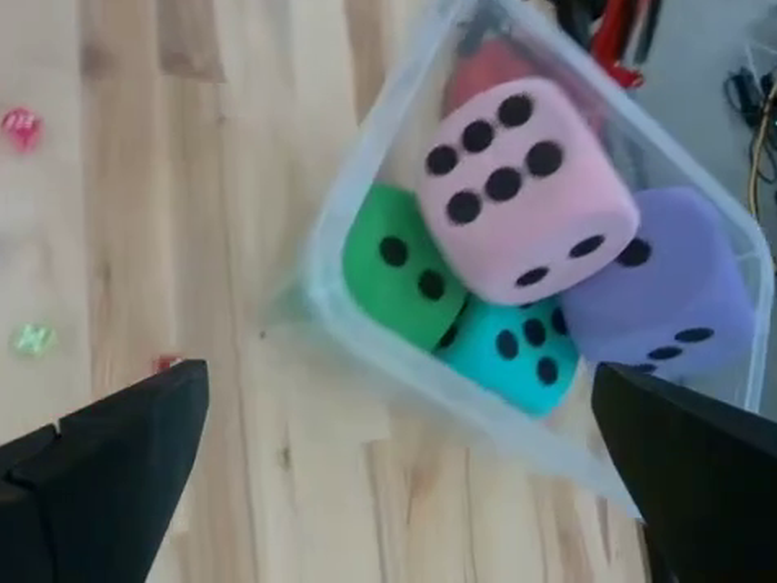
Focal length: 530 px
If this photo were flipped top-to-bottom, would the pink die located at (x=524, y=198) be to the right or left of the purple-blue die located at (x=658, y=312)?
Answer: Left
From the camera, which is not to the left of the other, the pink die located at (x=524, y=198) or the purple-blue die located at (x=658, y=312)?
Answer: The purple-blue die
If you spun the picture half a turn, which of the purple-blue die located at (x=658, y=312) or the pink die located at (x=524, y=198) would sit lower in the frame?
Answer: The pink die
